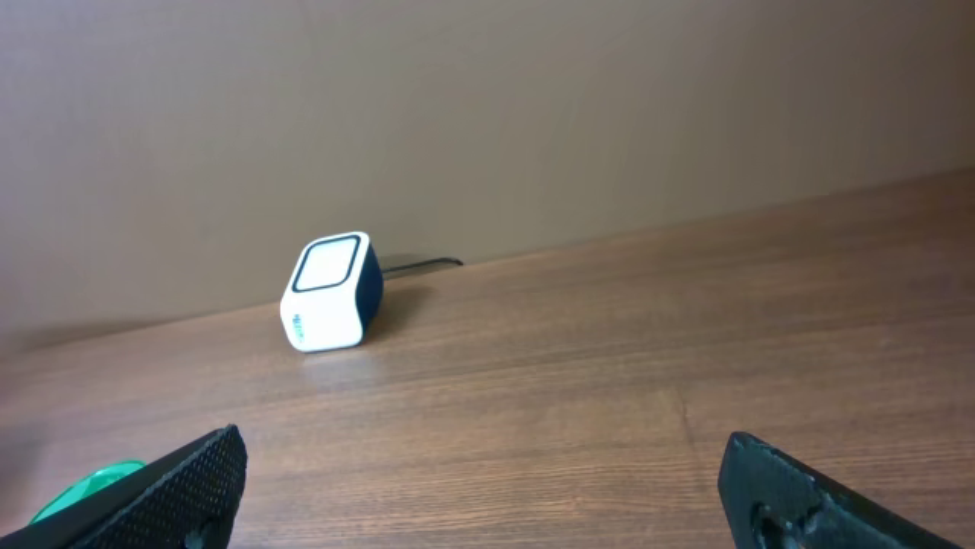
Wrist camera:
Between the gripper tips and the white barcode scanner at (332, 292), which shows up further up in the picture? the white barcode scanner at (332, 292)
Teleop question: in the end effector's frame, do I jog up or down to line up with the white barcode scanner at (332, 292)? down
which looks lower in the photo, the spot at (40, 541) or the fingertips the spot at (40, 541)
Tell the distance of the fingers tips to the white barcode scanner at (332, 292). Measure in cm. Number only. 44.7
